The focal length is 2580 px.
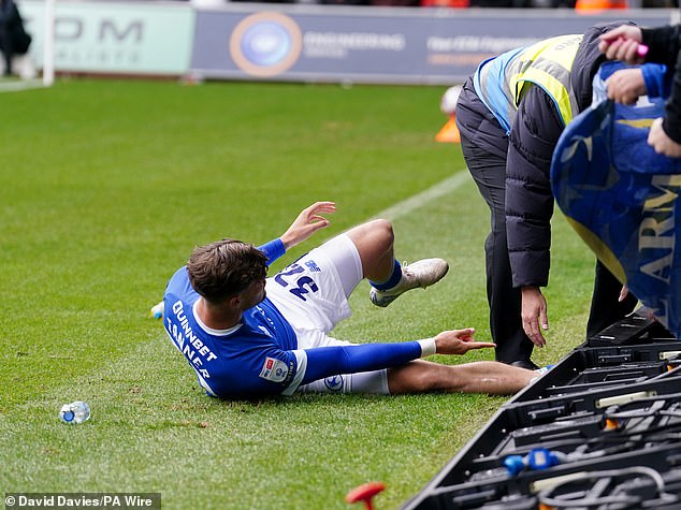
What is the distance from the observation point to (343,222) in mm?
21172

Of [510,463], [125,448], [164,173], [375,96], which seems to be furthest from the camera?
[375,96]

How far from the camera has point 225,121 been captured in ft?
119

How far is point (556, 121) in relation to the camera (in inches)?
406

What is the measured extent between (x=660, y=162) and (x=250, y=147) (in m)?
22.4

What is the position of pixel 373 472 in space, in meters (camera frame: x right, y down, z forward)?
(0.12, 0.78, 9.18)

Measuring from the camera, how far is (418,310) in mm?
14945

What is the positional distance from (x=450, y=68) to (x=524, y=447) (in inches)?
1421

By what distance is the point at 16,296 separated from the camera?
15.9 meters

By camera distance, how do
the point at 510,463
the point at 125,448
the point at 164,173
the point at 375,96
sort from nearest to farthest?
1. the point at 510,463
2. the point at 125,448
3. the point at 164,173
4. the point at 375,96

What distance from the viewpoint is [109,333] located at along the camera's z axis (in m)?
14.0

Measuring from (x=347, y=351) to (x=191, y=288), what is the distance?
85 cm

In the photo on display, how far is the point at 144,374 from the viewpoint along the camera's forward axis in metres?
12.2

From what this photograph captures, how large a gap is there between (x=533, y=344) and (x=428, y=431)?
2.12 meters

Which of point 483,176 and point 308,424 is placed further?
point 483,176

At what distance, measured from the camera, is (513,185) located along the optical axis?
35.1ft

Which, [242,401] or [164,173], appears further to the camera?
[164,173]

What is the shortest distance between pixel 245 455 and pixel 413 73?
3619 cm

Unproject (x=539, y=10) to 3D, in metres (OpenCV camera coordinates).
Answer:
(3.47, -4.27, 44.97)

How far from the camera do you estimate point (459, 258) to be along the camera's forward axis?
60.2 feet

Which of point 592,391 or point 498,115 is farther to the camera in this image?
point 498,115

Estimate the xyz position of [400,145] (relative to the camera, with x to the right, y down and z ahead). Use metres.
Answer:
(0.73, -1.35, 31.70)

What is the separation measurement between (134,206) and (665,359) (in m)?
12.1
